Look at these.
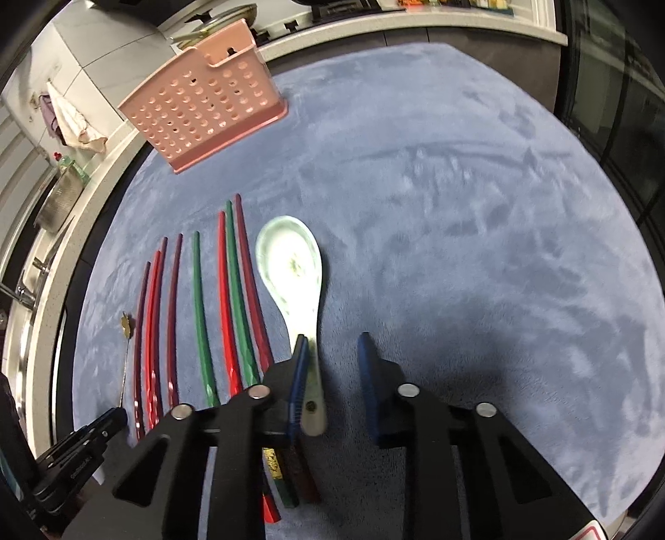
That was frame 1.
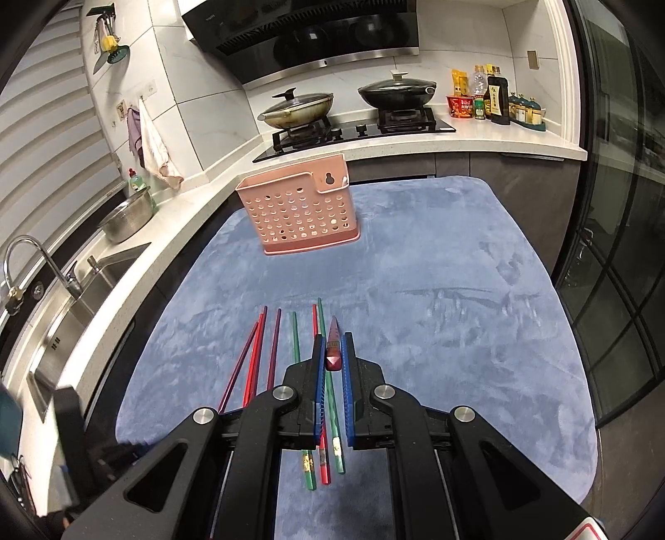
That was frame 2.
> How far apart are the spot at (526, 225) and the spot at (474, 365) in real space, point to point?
33.9 inches
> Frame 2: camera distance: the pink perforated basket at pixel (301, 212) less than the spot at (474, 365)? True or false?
false
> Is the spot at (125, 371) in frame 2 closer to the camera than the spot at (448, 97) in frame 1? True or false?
false
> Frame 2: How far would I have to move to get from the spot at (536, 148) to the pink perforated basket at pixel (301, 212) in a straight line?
31.7 inches
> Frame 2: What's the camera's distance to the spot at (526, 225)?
31.0 inches
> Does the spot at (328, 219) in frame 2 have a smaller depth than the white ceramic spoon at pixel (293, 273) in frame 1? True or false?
false
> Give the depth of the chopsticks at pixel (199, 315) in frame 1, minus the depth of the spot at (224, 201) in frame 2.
-23.4 inches
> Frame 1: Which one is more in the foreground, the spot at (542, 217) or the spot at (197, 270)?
the spot at (542, 217)
